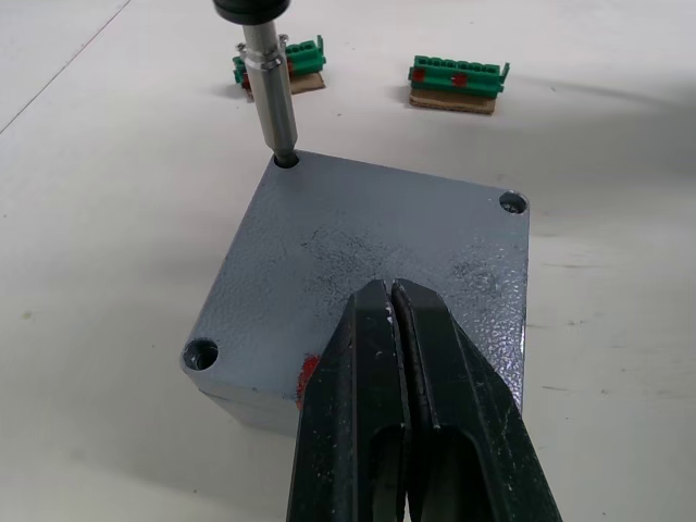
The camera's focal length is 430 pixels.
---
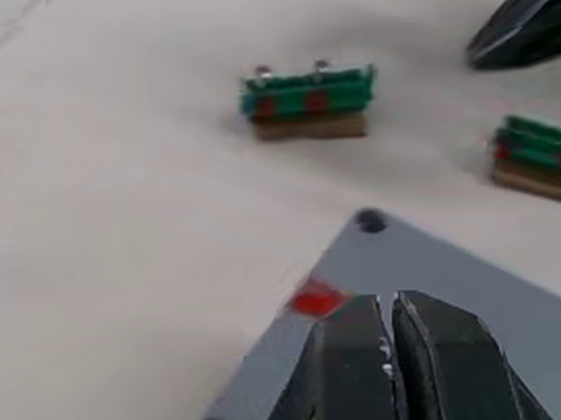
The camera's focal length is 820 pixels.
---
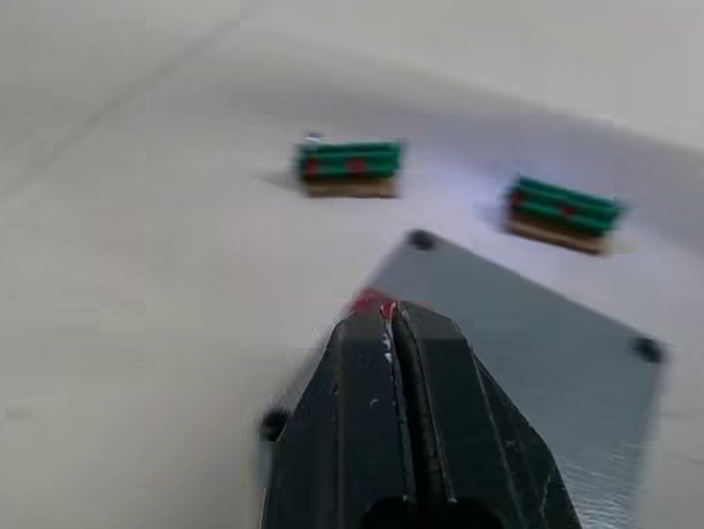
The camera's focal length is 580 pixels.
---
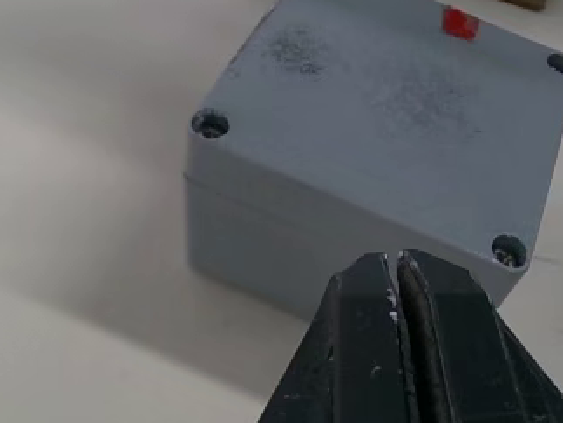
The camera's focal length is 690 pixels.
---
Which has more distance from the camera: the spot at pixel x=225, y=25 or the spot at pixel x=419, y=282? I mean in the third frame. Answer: spot at pixel x=225, y=25
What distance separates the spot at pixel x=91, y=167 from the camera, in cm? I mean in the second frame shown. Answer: 26.3
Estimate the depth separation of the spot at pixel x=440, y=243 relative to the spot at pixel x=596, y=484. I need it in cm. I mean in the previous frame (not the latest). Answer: 2.6
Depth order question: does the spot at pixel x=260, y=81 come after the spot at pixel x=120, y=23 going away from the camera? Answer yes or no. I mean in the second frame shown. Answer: No
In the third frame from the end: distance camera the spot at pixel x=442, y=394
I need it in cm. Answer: 6.8
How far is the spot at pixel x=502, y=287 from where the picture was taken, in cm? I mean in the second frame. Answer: 17.7
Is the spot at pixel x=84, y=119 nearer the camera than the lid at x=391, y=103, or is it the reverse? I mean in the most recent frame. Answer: lid at x=391, y=103
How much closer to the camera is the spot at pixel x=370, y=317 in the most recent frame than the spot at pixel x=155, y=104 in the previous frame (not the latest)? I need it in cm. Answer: 20.0
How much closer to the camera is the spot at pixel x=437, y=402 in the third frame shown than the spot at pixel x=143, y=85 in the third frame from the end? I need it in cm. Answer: 22.8
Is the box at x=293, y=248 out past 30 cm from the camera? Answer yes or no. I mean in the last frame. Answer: No
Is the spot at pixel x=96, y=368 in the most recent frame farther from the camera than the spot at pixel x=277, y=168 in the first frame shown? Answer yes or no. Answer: Yes
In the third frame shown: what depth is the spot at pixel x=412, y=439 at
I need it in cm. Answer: 6.5
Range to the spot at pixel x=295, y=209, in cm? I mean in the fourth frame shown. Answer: 13.9
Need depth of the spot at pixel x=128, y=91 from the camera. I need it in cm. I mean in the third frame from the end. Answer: 29.1
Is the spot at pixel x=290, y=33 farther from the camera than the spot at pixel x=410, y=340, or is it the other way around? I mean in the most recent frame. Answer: spot at pixel x=290, y=33
